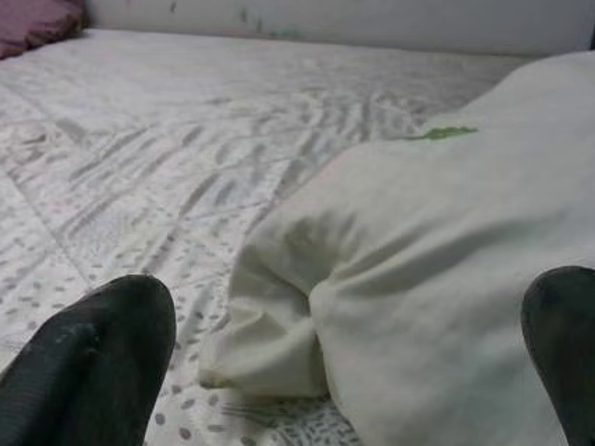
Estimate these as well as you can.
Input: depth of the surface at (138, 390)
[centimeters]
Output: I'd say 8.4 centimeters.
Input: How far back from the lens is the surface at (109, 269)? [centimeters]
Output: Looks like 43.3 centimeters.
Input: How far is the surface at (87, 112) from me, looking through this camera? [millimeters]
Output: Estimated at 819 millimeters.
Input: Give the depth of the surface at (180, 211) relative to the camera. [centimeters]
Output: It's roughly 53.4 centimeters from the lens.
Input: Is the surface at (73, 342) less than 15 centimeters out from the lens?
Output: yes
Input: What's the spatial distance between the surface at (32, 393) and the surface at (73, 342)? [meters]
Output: Close to 0.009 meters.
